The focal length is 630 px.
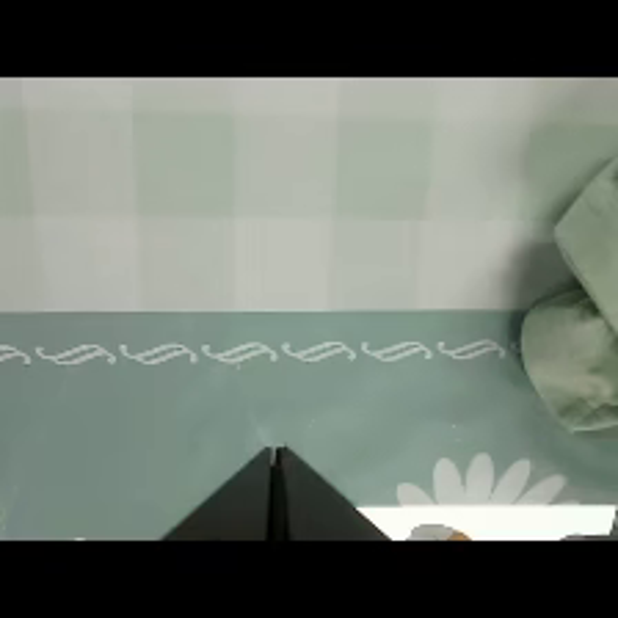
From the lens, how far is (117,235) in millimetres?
269

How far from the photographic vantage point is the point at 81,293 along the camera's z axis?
276 mm

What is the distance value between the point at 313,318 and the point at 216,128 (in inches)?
3.67

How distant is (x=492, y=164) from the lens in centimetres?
27.5

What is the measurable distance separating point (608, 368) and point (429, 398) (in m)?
0.081

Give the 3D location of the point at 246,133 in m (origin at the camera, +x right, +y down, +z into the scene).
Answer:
(-0.009, -0.086, 0.260)

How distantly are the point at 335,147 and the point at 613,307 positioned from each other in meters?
0.138

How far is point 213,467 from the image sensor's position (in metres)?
0.311

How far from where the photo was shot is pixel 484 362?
30.7 cm

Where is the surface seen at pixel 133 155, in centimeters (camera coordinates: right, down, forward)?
(-5.5, -7.7, 25.9)

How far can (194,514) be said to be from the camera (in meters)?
0.143

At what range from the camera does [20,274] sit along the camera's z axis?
10.64 inches

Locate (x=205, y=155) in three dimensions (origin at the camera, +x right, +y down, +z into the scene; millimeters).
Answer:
(-26, -78, 261)

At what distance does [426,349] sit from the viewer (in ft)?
0.991

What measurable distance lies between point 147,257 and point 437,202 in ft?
0.424

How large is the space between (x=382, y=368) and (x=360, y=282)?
1.73 inches

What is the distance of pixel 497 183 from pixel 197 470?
0.193 metres

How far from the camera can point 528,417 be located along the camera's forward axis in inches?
12.56
